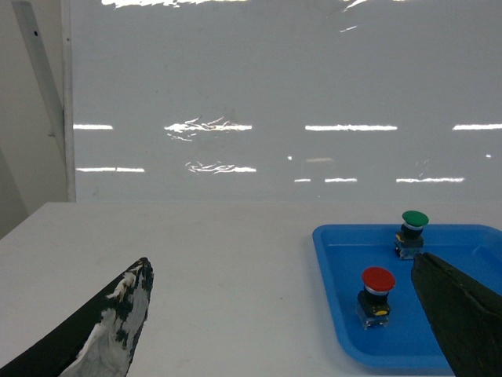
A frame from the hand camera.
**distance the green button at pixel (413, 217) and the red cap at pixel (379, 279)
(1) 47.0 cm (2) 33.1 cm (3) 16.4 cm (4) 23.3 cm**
(3) 16.4 cm

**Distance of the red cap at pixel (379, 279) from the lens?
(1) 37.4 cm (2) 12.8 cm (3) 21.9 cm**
(1) 37.4 cm

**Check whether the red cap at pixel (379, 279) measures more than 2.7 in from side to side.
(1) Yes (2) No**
(2) No

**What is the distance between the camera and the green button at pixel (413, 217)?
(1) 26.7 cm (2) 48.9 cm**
(2) 48.9 cm

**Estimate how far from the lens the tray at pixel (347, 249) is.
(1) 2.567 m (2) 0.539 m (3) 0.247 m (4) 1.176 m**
(2) 0.539 m

